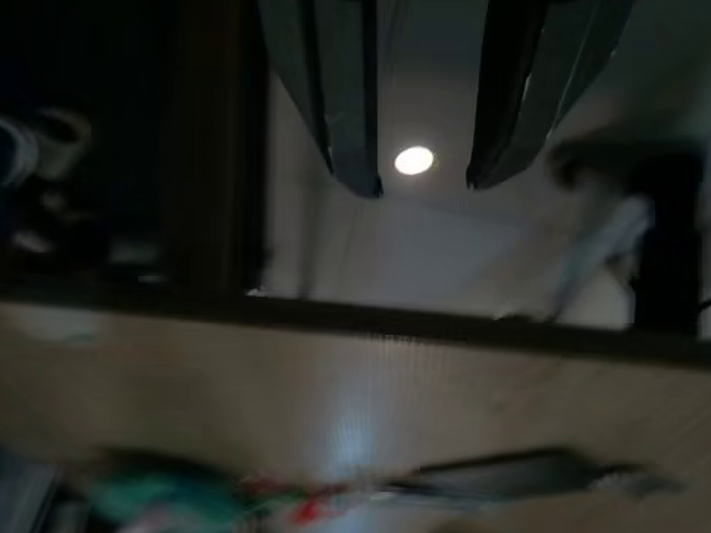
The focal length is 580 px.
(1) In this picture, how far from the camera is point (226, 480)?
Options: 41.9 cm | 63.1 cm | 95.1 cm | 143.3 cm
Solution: 41.9 cm
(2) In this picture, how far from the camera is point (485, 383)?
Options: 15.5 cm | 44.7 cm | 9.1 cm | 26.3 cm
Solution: 26.3 cm
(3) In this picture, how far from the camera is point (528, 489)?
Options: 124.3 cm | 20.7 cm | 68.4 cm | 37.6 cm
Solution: 37.6 cm
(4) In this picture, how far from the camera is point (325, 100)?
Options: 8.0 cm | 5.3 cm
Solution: 8.0 cm
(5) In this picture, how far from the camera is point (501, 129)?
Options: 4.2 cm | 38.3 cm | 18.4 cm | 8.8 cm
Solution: 8.8 cm
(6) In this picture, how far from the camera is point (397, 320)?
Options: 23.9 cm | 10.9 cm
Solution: 23.9 cm
